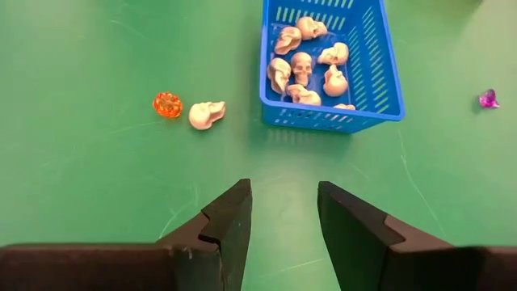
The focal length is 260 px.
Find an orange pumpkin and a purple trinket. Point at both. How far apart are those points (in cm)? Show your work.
Orange pumpkin: at (168, 104), depth ~ 22.3 cm
Purple trinket: at (487, 99), depth ~ 29.4 cm
Offset in the image plane ~ 33.9 cm
Depth offset = 29.4 - 22.3 = 7.1 cm
Distance = sqrt(offset in the image plane**2 + depth offset**2) = sqrt(33.9**2 + 7.1**2) = 34.6 cm
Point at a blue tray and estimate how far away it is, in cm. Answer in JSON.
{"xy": [373, 77], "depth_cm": 23.8}
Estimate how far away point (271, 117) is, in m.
0.221
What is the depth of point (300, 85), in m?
0.244
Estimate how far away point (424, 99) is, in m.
0.286
